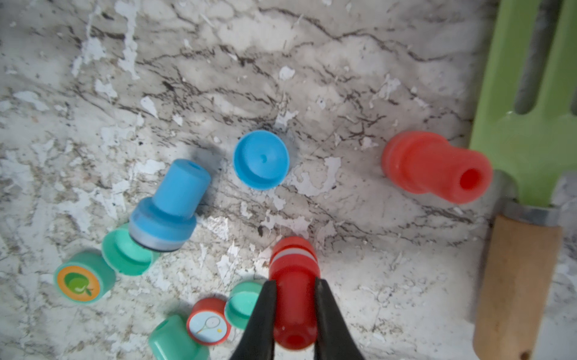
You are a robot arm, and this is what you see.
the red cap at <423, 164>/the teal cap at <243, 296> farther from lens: the teal cap
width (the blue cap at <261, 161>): 2.7 cm
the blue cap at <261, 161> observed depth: 10.1 cm
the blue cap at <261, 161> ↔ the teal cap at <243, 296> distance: 7.6 cm
